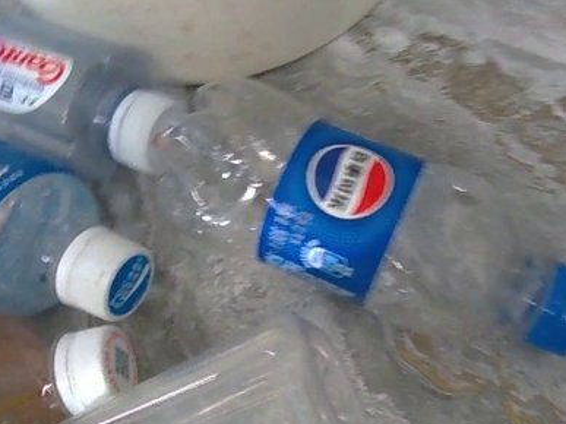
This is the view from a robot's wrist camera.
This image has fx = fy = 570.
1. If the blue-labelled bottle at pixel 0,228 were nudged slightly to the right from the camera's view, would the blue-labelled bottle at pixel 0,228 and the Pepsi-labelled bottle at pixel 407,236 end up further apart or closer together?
closer together
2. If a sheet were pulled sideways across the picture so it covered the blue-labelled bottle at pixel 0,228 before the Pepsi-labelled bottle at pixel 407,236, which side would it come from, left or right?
left
